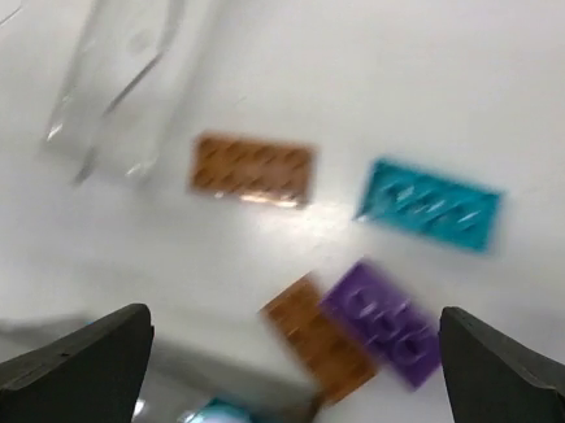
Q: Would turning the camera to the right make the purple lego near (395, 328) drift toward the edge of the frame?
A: no
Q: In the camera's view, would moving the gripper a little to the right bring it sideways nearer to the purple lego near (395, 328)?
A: yes
